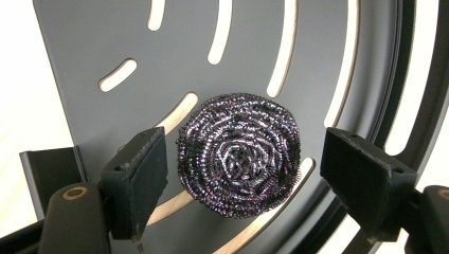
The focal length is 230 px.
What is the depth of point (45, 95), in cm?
13.2
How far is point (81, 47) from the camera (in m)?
0.133
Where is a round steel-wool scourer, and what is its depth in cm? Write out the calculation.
Pixel: (238, 149)
Endpoints: (236, 93), (240, 217)
Apparent size = √((240 - 236)² + (217 - 93)²) = 124 px
Real size ≈ 5.6 cm
Distance = focal length × real size / apparent size = 230 × 5.6 / 124 = 10.4 cm
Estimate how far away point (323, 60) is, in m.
0.142
